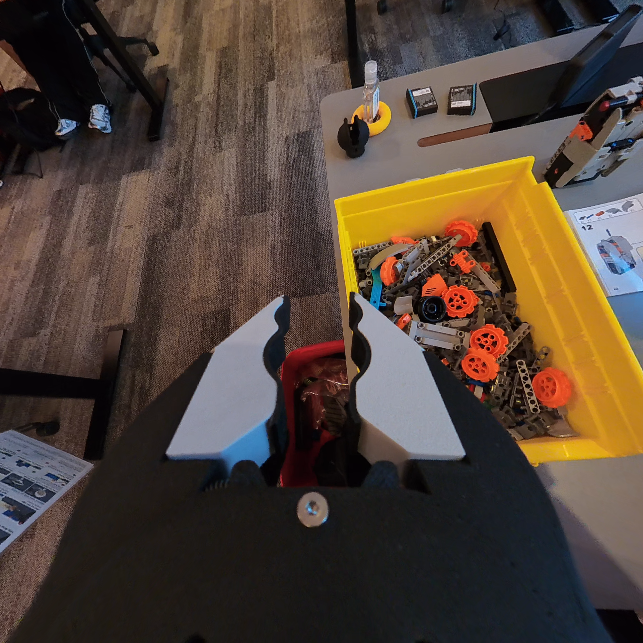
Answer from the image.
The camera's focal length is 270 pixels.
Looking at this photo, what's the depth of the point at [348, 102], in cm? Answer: Roughly 50.0 centimetres from the viewpoint.
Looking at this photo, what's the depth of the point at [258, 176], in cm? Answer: Roughly 145.6 centimetres from the viewpoint.
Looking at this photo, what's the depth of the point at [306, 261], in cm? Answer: Roughly 123.8 centimetres from the viewpoint.
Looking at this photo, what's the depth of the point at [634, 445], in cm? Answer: Roughly 21.5 centimetres from the viewpoint.
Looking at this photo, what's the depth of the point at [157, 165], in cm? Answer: Roughly 163.3 centimetres from the viewpoint.
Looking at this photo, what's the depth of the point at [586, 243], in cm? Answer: Roughly 34.1 centimetres from the viewpoint.
